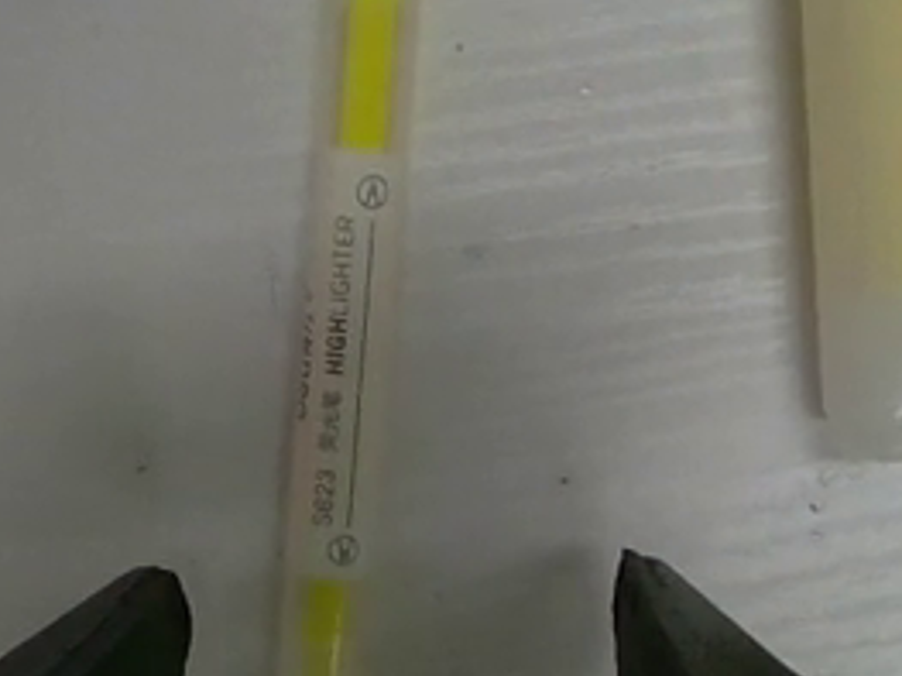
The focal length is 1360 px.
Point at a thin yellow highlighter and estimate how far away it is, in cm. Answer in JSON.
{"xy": [358, 200], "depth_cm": 15.1}
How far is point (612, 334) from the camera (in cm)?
15.5
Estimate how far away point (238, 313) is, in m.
0.154
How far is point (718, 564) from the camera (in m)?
0.163
